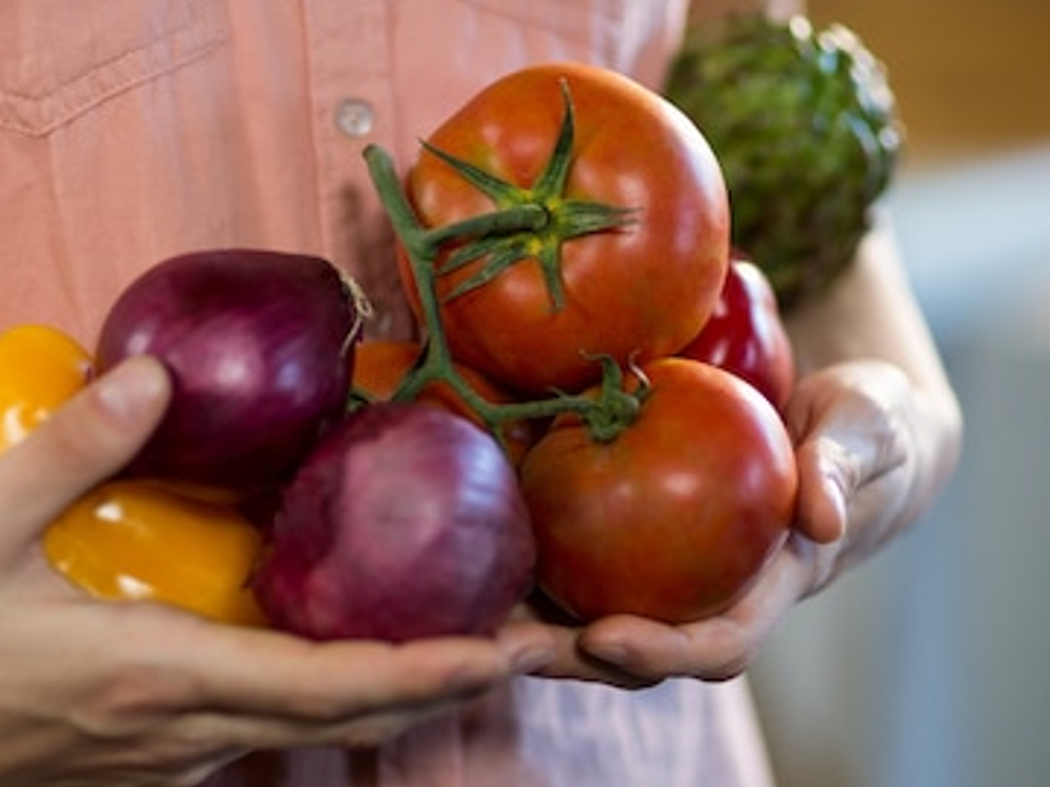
Set the gripper width for the red onion at (399, 531): how wide is it in millimeters? Just the number. 62
What's the distance from my viewpoint to the red onion at (399, 531) in millimeters? Just the number. 619
How far does the ripe red tomato at (598, 267) lie from the point of view of this shot in millimeters? Just the number. 664
How much jaw opening does the ripe red tomato at (598, 267) require in millimeters? Just the number. 77
What distance separates the green artichoke at (791, 138) from the camera in millimeters? Just the number. 809
